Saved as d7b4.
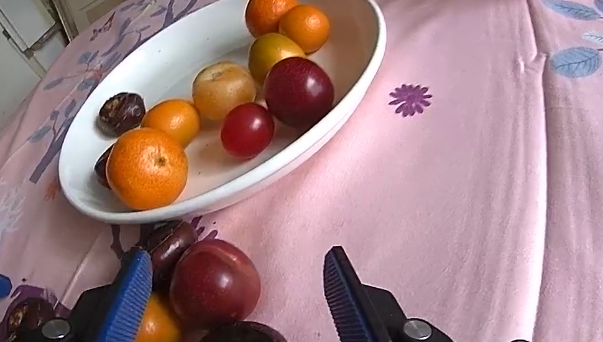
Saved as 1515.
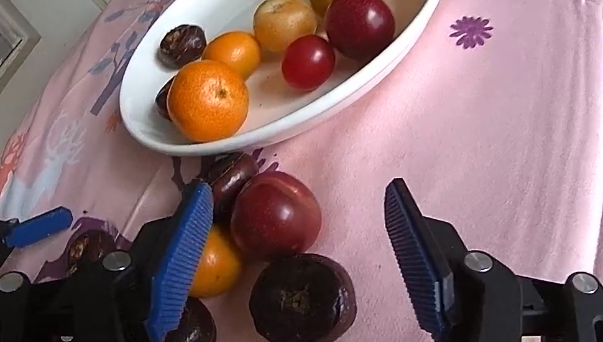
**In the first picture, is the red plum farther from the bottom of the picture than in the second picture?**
no

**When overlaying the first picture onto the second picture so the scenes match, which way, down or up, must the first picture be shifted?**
up

